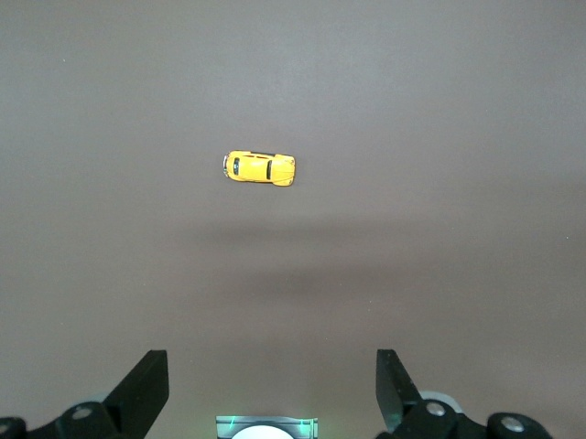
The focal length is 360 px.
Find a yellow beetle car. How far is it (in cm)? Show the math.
Position in the image: (243, 165)
Edges: (224, 163), (294, 171)
Apparent size = √((294 − 224)² + (171 − 163)²) = 70 px
Physical size ≈ 10.7 cm
Distance = focal length × physical size / apparent size = 360 × 10.7 / 70 = 55.0 cm
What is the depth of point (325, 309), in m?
0.618
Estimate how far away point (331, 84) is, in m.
0.530
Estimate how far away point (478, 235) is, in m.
0.581
